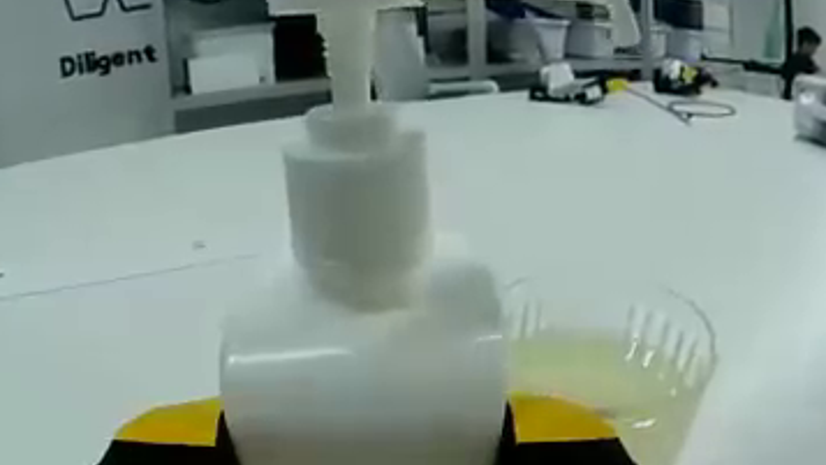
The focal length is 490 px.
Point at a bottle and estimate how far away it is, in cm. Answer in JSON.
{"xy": [366, 355], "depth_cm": 8.7}
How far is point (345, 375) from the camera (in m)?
0.09
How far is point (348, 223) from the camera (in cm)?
8.8
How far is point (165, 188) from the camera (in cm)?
62.6
